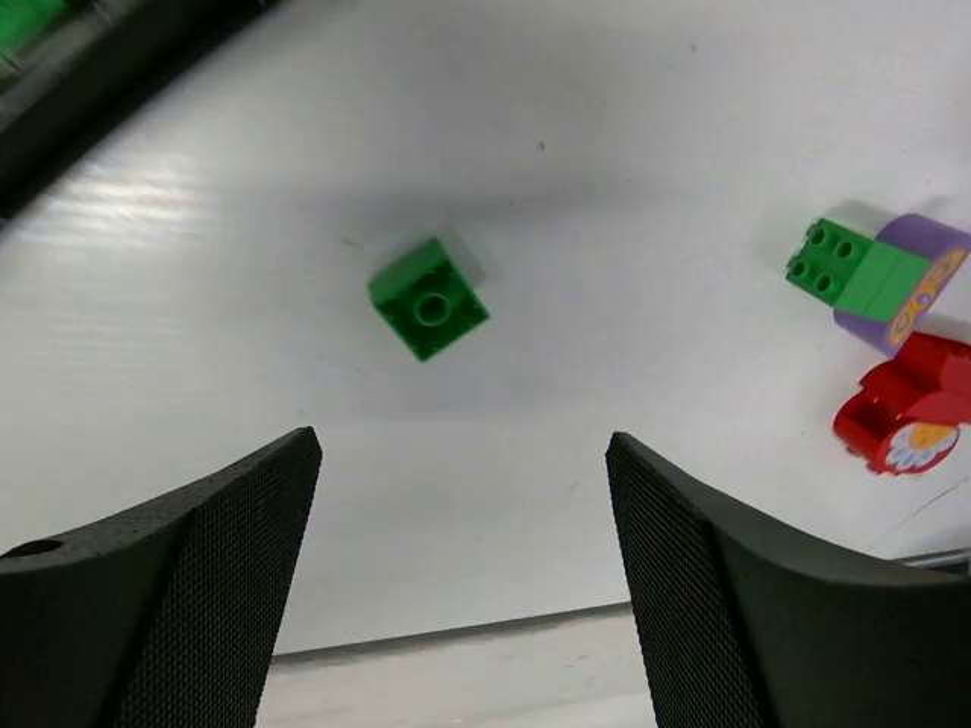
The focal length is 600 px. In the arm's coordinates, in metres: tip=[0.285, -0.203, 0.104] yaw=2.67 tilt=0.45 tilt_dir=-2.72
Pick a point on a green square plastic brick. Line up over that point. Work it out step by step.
Green square plastic brick: pixel (422, 296)
Going straight down, the gripper lands at: (406, 311)
Gap right in the picture ≈ 0.006 m
Gap up in the picture ≈ 0.006 m
Picture right, in the arm's axes = (cos(yaw), sin(yaw)) = (cos(2.67), sin(2.67)) = (-0.891, 0.454)
Picture up, in the arm's axes = (-sin(yaw), cos(yaw)) = (-0.454, -0.891)
Move = gap right × picture right + gap up × picture up = 0.006 × (-0.891, 0.454) + 0.006 × (-0.454, -0.891) = (-0.008, -0.003) m
Target = tip + move = (0.285, -0.203) + (-0.008, -0.003) = (0.277, -0.206) m
Length of the move = √((-0.008)² + (-0.003)²) = 0.009 m
Already lined up (within 0.02 m)? 0.009 < 0.02, so yes
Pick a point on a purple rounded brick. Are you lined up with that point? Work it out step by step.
Purple rounded brick: pixel (942, 243)
Going straight down, the gripper lands at: (406, 311)
Gap right in the picture ≈ 0.237 m
Gap up in the picture ≈ 0.009 m
Picture right, in the arm's axes = (cos(yaw), sin(yaw)) = (cos(2.67), sin(2.67)) = (-0.891, 0.454)
Picture up, in the arm's axes = (-sin(yaw), cos(yaw)) = (-0.454, -0.891)
Move = gap right × picture right + gap up × picture up = 0.237 × (-0.891, 0.454) + 0.009 × (-0.454, -0.891) = (-0.215, 0.100) m
Target = tip + move = (0.285, -0.203) + (-0.215, 0.100) = (0.070, -0.103) m
Length of the move = √((-0.215)² + 0.100²) = 0.237 m
Lined up (within 0.02 m)? 0.237 ≥ 0.02, so no
